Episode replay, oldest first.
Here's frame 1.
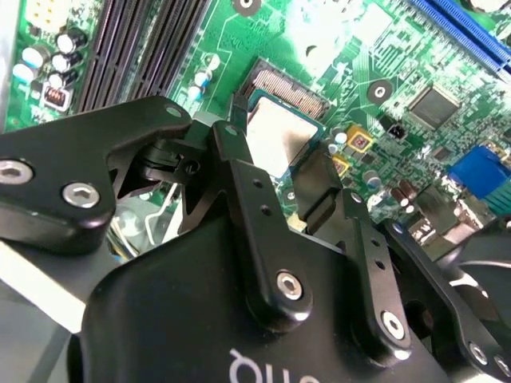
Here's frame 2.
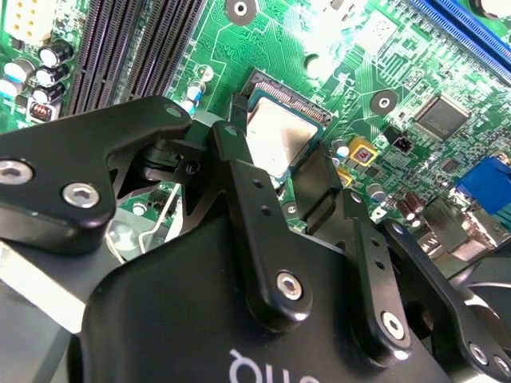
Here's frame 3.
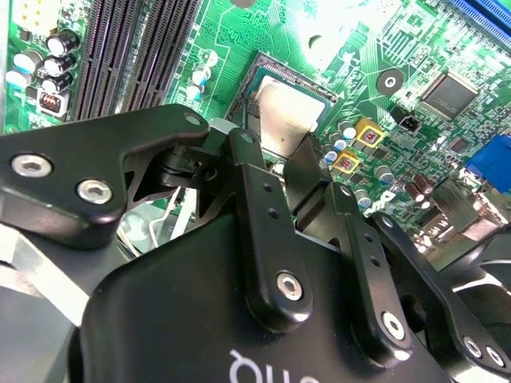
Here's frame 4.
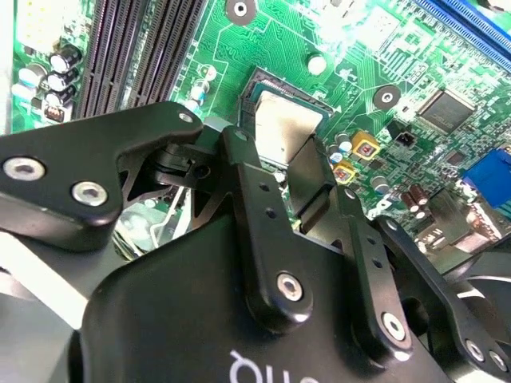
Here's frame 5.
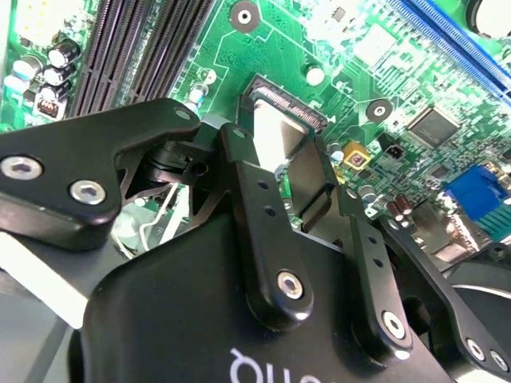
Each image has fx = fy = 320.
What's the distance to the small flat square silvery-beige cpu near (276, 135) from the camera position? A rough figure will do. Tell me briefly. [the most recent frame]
0.15 metres or so.
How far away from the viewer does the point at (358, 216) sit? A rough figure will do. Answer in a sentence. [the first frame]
I'd say 0.12 metres.
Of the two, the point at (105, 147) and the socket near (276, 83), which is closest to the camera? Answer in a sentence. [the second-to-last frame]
The closer one is the point at (105, 147).
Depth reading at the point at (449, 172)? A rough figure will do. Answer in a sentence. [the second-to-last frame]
That's 0.17 metres.
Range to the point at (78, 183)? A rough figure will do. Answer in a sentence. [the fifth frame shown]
I'd say 0.07 metres.
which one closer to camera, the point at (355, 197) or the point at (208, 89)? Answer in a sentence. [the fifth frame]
The point at (355, 197) is the nearer one.
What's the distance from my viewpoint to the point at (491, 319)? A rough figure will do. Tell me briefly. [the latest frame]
Around 0.13 metres.
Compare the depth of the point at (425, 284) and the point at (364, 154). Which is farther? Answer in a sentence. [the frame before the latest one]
The point at (364, 154) is further away.
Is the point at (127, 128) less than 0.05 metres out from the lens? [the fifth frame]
no
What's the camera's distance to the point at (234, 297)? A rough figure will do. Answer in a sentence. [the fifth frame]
That's 0.07 metres.
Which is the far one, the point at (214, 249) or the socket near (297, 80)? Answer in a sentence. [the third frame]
That would be the socket near (297, 80).
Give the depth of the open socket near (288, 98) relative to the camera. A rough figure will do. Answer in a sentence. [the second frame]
That's 0.14 metres.
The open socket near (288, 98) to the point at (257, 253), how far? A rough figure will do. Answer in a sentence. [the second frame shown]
They're about 0.09 metres apart.
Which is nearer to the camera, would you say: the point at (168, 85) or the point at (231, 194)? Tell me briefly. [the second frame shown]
Looks like the point at (231, 194).
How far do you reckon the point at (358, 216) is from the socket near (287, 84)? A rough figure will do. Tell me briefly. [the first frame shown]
0.07 metres
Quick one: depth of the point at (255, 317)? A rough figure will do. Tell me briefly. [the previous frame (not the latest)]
Looks like 0.06 metres.
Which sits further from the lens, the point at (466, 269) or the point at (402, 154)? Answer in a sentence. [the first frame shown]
The point at (402, 154) is farther.
